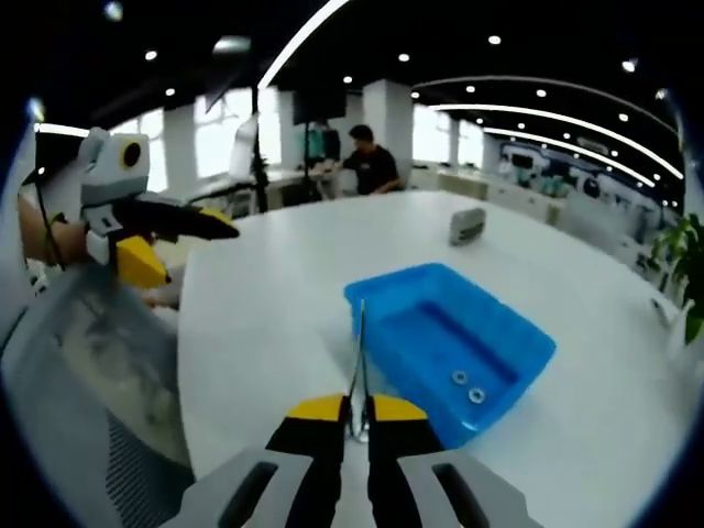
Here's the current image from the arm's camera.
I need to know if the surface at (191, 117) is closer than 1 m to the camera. Nope
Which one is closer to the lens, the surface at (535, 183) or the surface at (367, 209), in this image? The surface at (367, 209)
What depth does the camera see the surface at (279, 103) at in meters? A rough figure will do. 3.1 m
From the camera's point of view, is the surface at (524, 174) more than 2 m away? Yep
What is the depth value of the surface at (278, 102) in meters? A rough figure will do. 3.1 m
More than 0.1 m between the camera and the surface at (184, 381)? Yep
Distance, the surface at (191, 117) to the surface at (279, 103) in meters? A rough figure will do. 1.6 m
